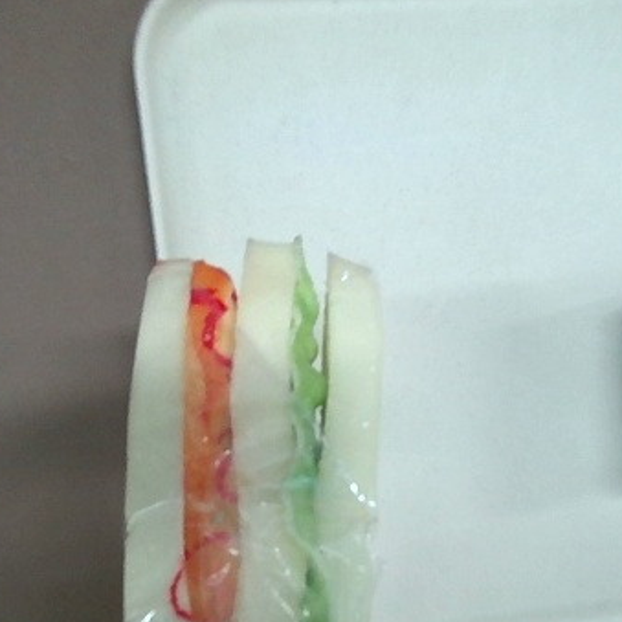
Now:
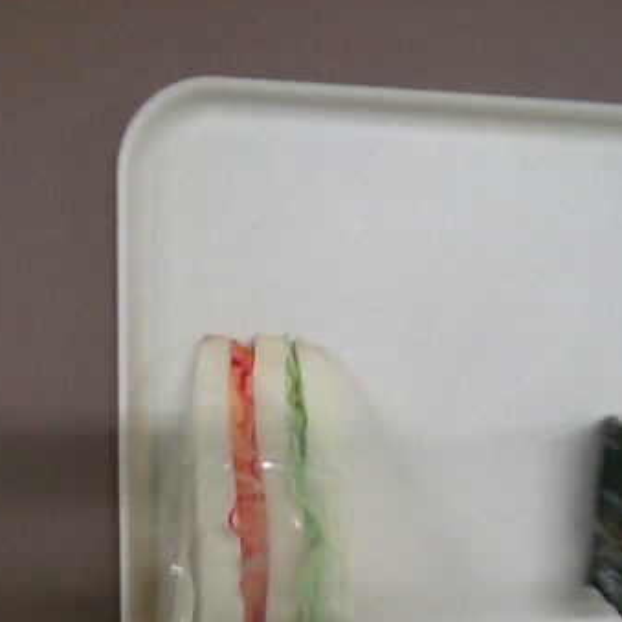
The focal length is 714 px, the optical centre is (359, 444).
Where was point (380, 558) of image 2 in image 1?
[445, 455]
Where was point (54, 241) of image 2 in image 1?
[74, 158]
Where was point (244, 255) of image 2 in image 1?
[276, 154]
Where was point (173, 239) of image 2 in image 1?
[199, 143]
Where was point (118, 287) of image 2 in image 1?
[148, 200]
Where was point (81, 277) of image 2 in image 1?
[108, 195]
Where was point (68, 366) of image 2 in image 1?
[106, 290]
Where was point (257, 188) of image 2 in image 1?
[281, 79]
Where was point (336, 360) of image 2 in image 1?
[381, 255]
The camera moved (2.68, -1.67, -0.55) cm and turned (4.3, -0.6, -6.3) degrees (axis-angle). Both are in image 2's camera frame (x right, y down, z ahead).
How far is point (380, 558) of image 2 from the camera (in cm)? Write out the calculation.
Match in image 1: (445, 455)
Lens distortion: small
Without the rotation = (445, 455) rotated by (-4.3, 0.6, 6.3) degrees = (448, 519)
Shift in x = 448 - 380 = 68 px
Pixels from centre = 448 - 359 = 89 px
Depth = (focal length * move right - pixels from centre * move ahead) / shift = (714 * 2.68 - 89 * (-0.55)) / 68 = (1913.52 - (-48.95)) / 68 = 1962.47 / 68 = 28.9 cm
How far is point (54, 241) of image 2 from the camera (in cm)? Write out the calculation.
Match in image 1: (74, 158)
Lens distortion: small
Without the rotation = (74, 158) rotated by (-4.3, 0.6, 6.3) degrees = (120, 191)
Shift in x = 120 - 54 = 66 px
Pixels from centre = 120 - 359 = -239 px
Depth = (focal length * move right - pixels from centre * move ahead) / shift = (714 * 2.68 - (-239) * (-0.55)) / 66 = (1913.52 - 131.45) / 66 = 1782.07 / 66 = 27.0 cm
